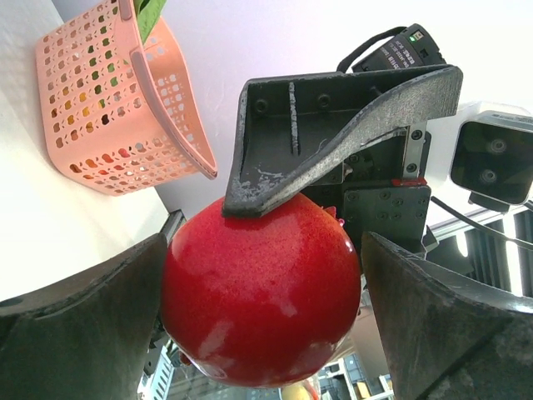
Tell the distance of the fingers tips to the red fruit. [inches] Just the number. 2.0
